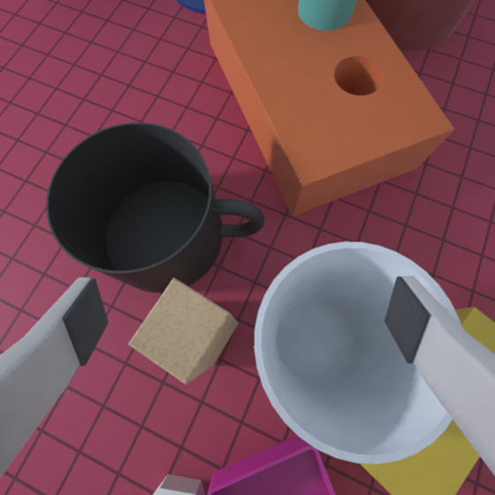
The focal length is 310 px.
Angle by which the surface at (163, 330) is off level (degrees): 0 degrees
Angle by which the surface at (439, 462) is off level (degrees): 0 degrees
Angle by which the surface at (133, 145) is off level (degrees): 90 degrees
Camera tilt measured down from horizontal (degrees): 74 degrees
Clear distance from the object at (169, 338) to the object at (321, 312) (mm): 13 millimetres
